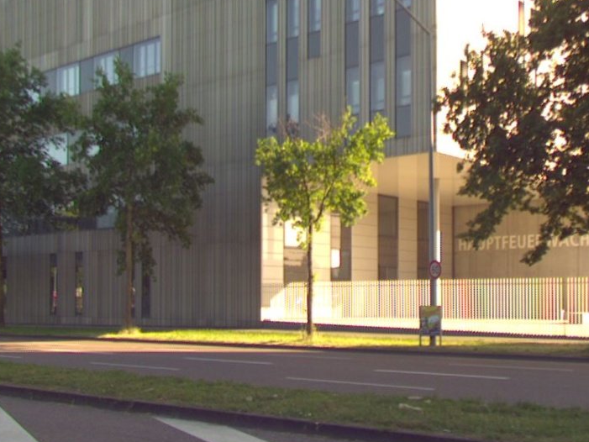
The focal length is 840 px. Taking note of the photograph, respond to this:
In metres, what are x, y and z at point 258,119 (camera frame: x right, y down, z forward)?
(-1.71, -4.59, 39.96)

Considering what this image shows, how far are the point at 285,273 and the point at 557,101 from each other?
767 inches

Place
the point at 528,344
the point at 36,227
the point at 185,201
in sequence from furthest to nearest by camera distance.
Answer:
the point at 36,227 > the point at 185,201 > the point at 528,344

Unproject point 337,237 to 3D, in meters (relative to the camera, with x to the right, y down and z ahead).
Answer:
(2.23, 0.86, 43.84)

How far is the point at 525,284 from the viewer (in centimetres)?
4971

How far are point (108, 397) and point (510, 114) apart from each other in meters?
15.3

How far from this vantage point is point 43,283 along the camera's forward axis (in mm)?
50975

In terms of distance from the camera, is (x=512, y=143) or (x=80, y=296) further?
(x=80, y=296)

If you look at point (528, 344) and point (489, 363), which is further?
point (528, 344)

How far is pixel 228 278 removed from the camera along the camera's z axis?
40.6 meters

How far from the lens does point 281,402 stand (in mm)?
9517

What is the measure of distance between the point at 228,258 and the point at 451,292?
17.7 meters

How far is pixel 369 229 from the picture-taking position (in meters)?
46.2

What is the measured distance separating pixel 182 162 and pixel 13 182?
10661 mm

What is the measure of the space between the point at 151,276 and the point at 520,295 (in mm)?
21942

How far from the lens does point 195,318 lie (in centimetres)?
4200

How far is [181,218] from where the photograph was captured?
37.5 meters

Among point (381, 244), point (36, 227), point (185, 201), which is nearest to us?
point (185, 201)

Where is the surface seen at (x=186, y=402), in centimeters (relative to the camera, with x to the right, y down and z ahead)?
(-129, 210, 987)

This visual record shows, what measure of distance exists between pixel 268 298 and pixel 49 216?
12.6m

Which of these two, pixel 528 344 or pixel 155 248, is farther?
pixel 155 248

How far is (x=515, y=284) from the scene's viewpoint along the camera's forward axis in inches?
1981

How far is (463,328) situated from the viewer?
33.7m
